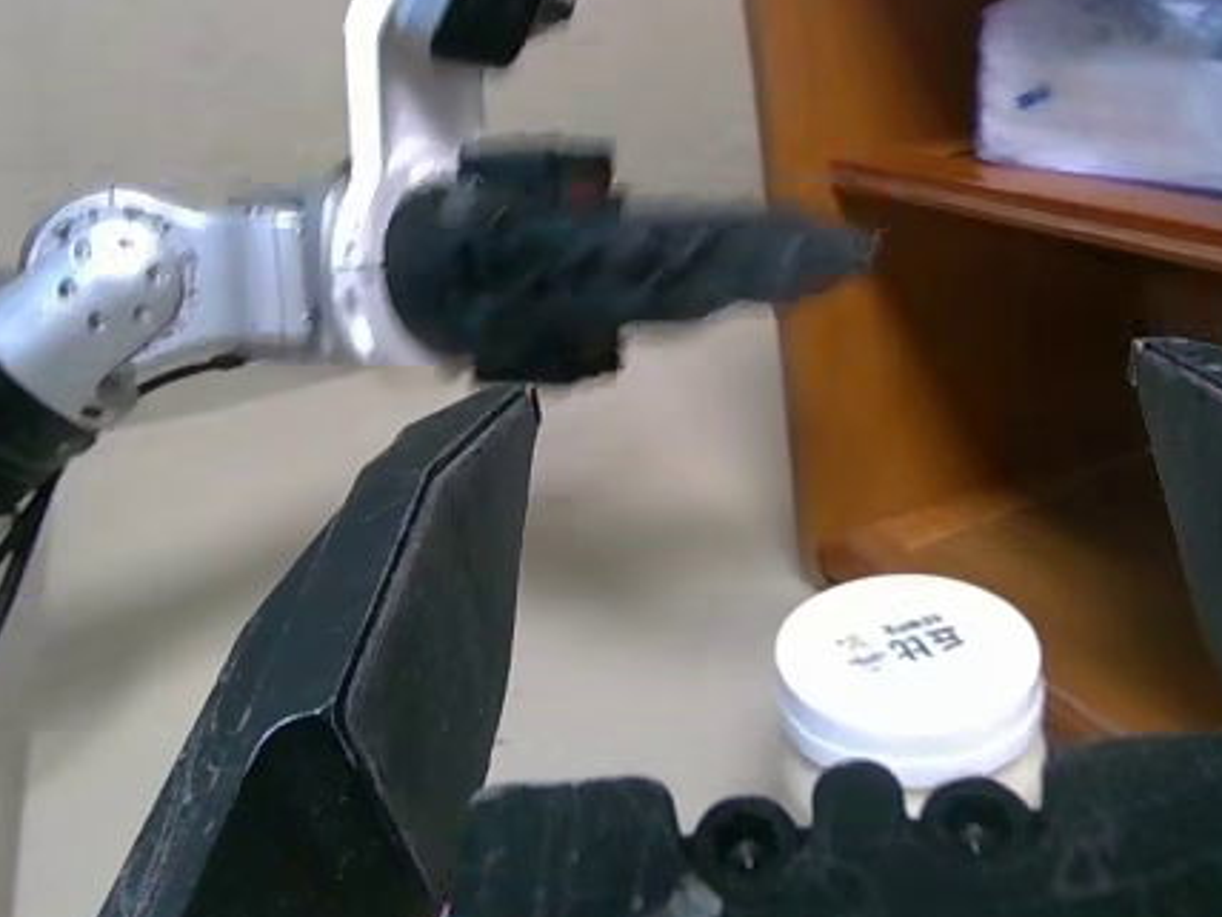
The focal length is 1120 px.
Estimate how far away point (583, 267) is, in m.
0.28
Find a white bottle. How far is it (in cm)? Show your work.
Pixel: (909, 675)
Endpoints: (780, 702), (1042, 686)
Apparent size = sqrt((1042 - 780)**2 + (702 - 686)**2) = 262 px
Real size ~ 5.0 cm
Depth = focal length * real size / apparent size = 1120 * 5.0 / 262 = 21.4 cm
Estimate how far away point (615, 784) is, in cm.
6.3
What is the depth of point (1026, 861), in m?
0.06
